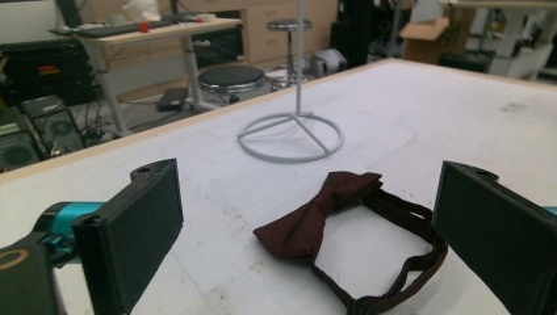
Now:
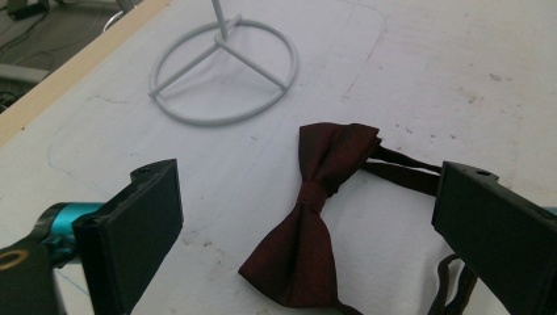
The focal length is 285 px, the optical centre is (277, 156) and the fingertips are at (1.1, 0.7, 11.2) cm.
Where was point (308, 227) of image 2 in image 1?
[312, 212]
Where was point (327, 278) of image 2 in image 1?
[312, 244]
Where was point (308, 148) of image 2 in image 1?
[329, 180]
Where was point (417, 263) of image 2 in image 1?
[389, 270]
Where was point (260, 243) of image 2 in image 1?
[275, 220]
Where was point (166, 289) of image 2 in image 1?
[200, 231]
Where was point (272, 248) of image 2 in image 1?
[282, 222]
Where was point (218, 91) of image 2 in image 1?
[282, 145]
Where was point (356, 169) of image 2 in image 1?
[360, 201]
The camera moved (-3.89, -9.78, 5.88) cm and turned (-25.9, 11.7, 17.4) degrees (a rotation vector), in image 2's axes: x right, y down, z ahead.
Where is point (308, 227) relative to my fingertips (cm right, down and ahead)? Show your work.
In image 1: (312, 212)
Lens distortion: small
Corrected for the turn = (312, 212) rotated by (25.9, -11.7, -17.4) degrees = (249, 78)
Shift in y = 78 - 227 = -149 px
Pixels from centre = 78 - 156 = -78 px
Depth = (focal length · move down - pixels from centre · move ahead) / shift = (285 · (-9.78) - (-78) · 5.88) / (-149) = (-2787.3 - (-458.64)) / (-149) = -2328.66 / (-149) = 15.6 cm
Right of the camera = (x - centre x) · depth / focal length = (308 - 277) · 15.6 / 285 = 1.7 cm
Down from the camera = (y - centre y) · depth / focal length = (227 - 156) · 15.6 / 285 = 3.9 cm
From the fingertips = (right, down, depth) - fingertips = (1.7, 3.9, 15.6) - (1.1, 0.7, 11.2) = (0.6, 3.2, 4.4) cm
Between the fingers? no
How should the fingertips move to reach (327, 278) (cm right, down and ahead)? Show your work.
In image 1: (312, 244)
Lens distortion: small
Corrected for the turn = (312, 244) rotated by (25.9, -11.7, -17.4) degrees = (258, 108)
Shift in y = 108 - 278 = -170 px
Pixels from centre = 108 - 156 = -48 px
Depth = (focal length · move down - pixels from centre · move ahead) / shift = (285 · (-9.78) - (-48) · 5.88) / (-170) = (-2787.3 - (-282.24)) / (-170) = -2505.06 / (-170) = 14.7 cm
Right of the camera = (x - centre x) · depth / focal length = (327 - 277) · 14.7 / 285 = 2.6 cm
Down from the camera = (y - centre y) · depth / focal length = (278 - 156) · 14.7 / 285 = 6.3 cm
From the fingertips = (right, down, depth) - fingertips = (2.6, 6.3, 14.7) - (1.1, 0.7, 11.2) = (1.5, 5.6, 3.5) cm
Between the fingers? no
